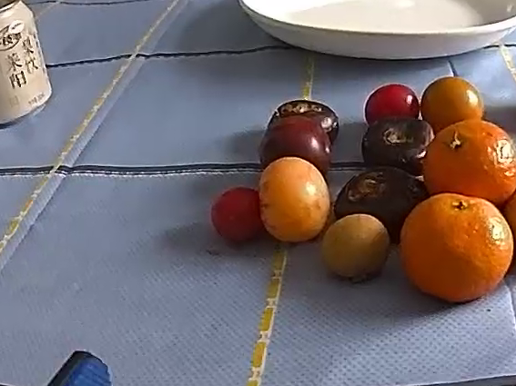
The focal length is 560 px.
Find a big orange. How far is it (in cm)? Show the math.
Pixel: (454, 237)
Edges: (399, 248), (512, 248)
Apparent size = 512 − 399 = 113 px
Real size ≈ 4.6 cm
Depth = focal length × real size / apparent size = 560 × 4.6 / 113 = 22.8 cm
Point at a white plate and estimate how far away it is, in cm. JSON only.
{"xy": [343, 4], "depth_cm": 52.7}
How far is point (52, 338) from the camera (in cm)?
21.9
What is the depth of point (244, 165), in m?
0.323
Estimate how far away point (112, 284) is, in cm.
24.7
